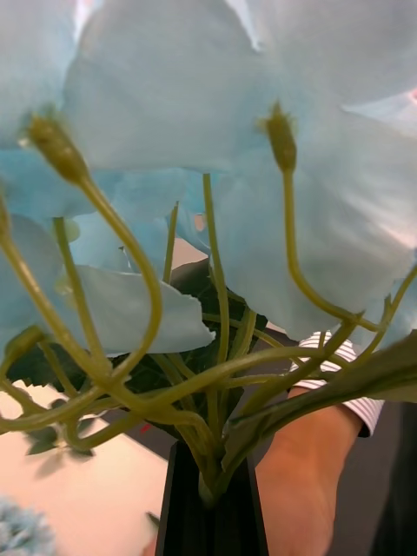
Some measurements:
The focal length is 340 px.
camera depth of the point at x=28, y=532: 344 mm
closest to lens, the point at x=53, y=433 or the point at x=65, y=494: The point at x=65, y=494
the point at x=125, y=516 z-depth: 429 mm
